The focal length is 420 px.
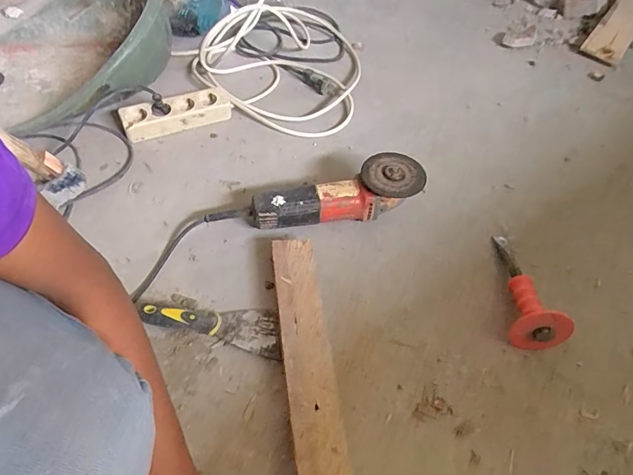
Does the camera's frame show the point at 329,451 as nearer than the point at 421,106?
Yes

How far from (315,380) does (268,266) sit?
19.8 centimetres

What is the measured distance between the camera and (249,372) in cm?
52.8

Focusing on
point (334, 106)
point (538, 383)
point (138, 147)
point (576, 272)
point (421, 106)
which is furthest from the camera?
point (421, 106)

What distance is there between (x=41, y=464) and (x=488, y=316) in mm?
562

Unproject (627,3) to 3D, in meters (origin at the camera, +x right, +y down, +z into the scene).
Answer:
(0.904, -0.682, 1.212)

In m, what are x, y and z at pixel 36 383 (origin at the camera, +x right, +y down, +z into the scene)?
(-0.148, 0.077, 0.221)

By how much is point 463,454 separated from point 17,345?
0.466 metres

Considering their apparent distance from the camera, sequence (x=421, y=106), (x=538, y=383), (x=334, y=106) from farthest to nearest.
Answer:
(x=421, y=106) → (x=334, y=106) → (x=538, y=383)

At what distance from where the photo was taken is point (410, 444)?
1.605 feet

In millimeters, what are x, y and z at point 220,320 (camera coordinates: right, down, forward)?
(-129, 111, 559)

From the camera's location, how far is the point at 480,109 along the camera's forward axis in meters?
0.952

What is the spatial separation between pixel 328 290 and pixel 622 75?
3.409ft

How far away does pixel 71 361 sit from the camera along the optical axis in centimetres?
24.2

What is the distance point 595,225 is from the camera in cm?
72.2

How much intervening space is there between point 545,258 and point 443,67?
1.869 feet

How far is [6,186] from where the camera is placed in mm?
264

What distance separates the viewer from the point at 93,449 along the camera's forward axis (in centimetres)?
21.8

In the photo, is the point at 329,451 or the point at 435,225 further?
the point at 435,225

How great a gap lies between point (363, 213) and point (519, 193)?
324mm

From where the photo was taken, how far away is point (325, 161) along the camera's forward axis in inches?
29.94

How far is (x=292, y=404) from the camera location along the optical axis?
18.61 inches

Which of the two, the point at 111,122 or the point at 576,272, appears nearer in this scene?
the point at 576,272
